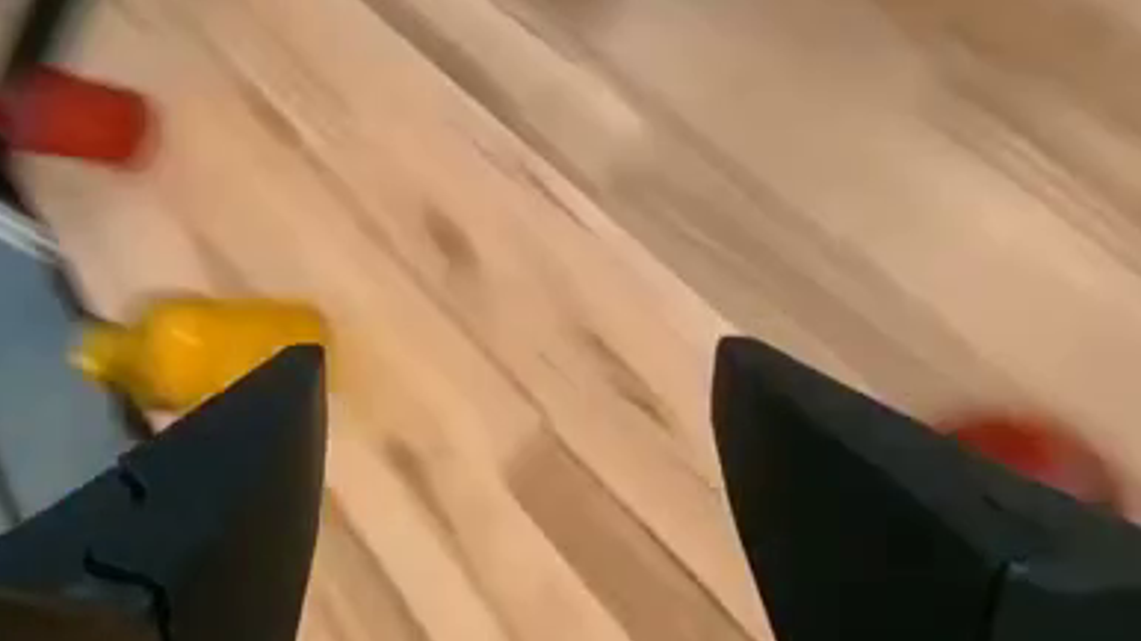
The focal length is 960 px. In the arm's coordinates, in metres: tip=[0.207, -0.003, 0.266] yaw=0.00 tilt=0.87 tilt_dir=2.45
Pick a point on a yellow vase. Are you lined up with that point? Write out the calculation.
Yellow vase: at (167, 358)
Spot straight below the gripper: (1045, 365)
Error right in the picture: about -0.355 m
Error up in the picture: about 0.003 m
Picture right, in the arm's axes = (cos(yaw), sin(yaw)) = (cos(0.00), sin(0.00)) = (1.000, 0.000)
Picture up, in the arm's axes = (-sin(yaw), cos(yaw)) = (0.000, 1.000)
Move = error right * picture right + error up * picture up = -0.355 * (1.000, 0.000) + 0.003 * (0.000, 1.000) = (-0.355, 0.003) m
New position = tip + move = (0.207, -0.003) + (-0.355, 0.003) = (-0.148, 0.000) m
Length of the move = sqrt((-0.355)^2 + 0.003^2) = 0.355 m
Lined up (within 0.02 m)? 0.355 >= 0.02, so no
